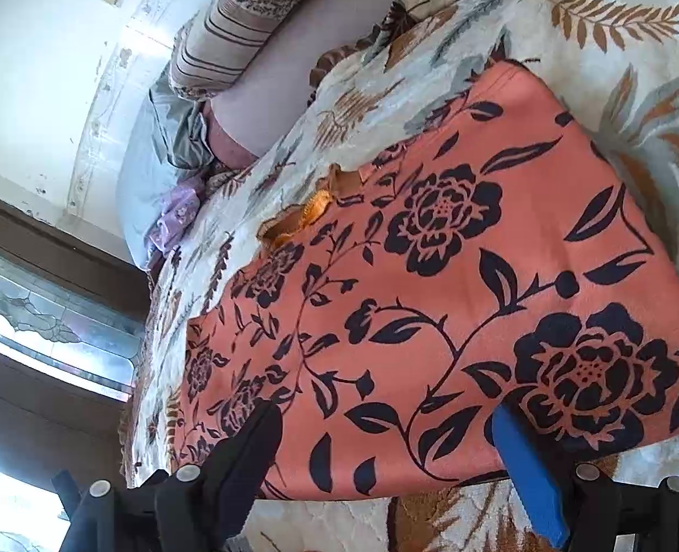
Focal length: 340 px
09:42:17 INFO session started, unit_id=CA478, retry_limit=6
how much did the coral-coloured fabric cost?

can't tell from a photo

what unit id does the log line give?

the unit id in the log is CA478.

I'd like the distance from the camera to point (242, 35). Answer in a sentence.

I'd estimate 19.0 inches.

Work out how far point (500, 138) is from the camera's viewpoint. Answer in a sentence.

The depth is 6.5 inches.

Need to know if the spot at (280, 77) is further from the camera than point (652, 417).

Yep.

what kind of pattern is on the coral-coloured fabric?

dark flowers and leaves

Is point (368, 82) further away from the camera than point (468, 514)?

Yep.

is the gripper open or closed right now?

it's open

